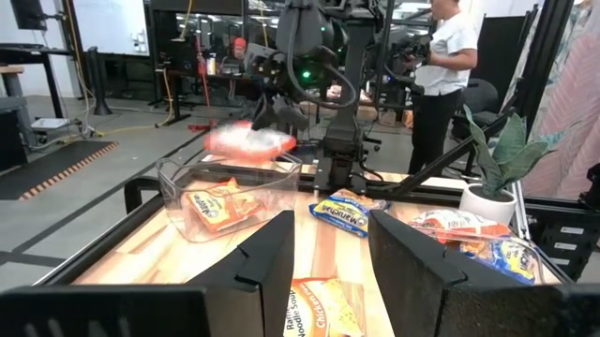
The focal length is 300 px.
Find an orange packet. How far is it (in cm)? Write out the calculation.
Pixel: (226, 205)
Opposite edges: (198, 215), (246, 192)
Size in pixels = √((246 - 198)² + (215 - 192)²) = 53 px
Physical size ≈ 9.5 cm
Depth = focal length × physical size / size in pixels = 300 × 9.5 / 53 = 53.8 cm
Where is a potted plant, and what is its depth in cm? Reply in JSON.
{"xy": [507, 164], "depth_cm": 55.9}
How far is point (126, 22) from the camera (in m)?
4.505
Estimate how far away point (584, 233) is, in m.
0.696
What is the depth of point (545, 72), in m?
0.591
